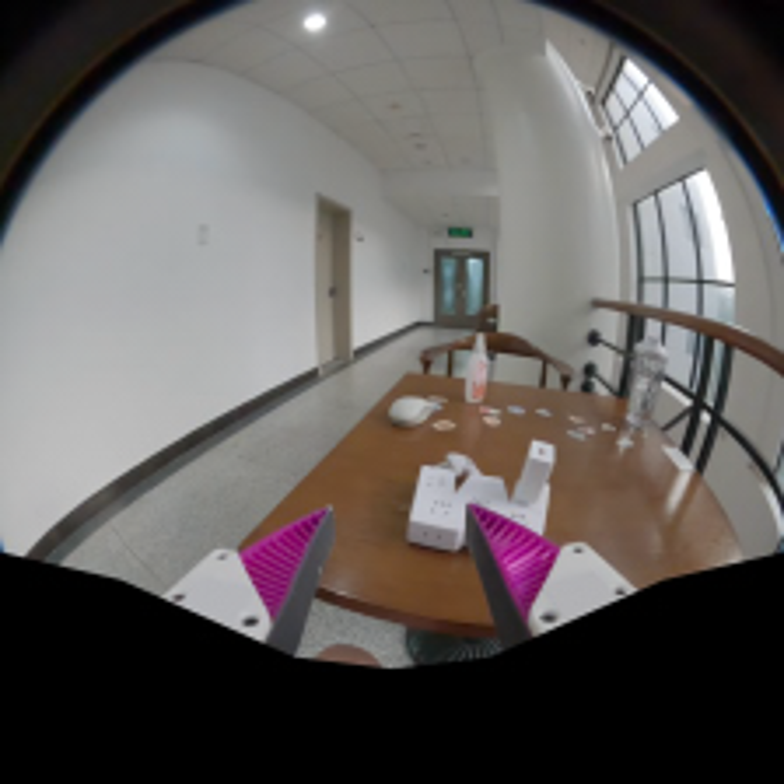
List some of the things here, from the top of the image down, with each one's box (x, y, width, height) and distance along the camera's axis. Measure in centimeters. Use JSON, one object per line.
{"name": "brown wooden chair", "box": [420, 332, 154, 56], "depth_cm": 130.0}
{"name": "white spray bottle", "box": [466, 332, 24, 70], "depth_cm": 63.1}
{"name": "white computer mouse", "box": [388, 396, 50, 31], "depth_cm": 54.4}
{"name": "white box", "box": [511, 441, 45, 63], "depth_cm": 27.8}

